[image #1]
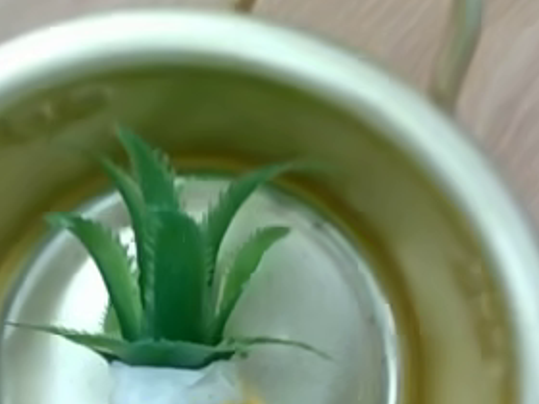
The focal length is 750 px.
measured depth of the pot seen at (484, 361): 167 millimetres
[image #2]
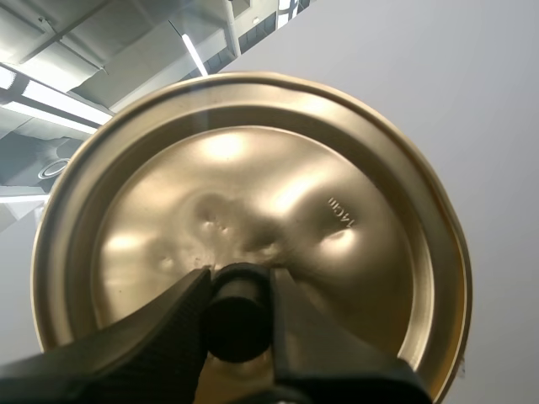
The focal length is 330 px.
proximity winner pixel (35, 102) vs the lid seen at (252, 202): the lid seen at (252, 202)
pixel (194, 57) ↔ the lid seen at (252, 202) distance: 2029 millimetres
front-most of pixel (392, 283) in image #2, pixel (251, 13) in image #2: pixel (392, 283) in image #2
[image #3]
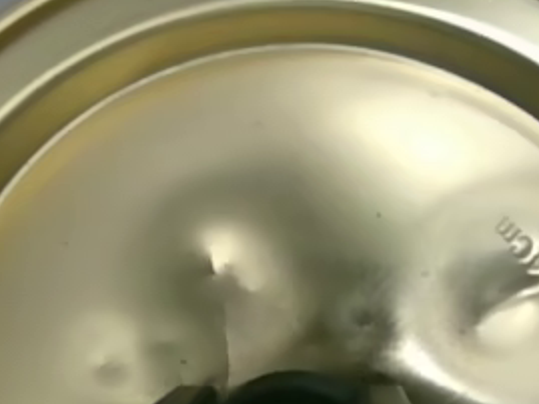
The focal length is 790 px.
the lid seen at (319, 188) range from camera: 133 millimetres
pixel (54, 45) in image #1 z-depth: 162 millimetres
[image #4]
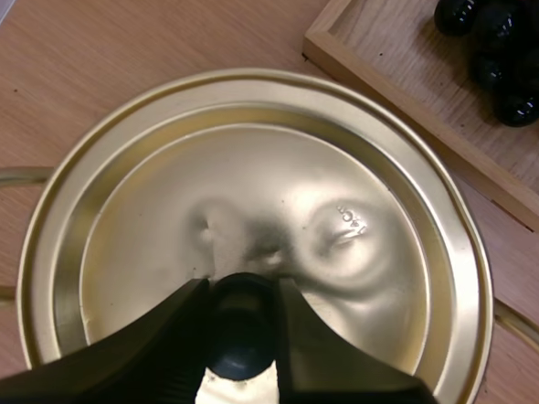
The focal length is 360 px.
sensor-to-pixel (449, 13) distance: 155 millimetres
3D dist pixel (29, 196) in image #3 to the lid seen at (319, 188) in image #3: 51 millimetres
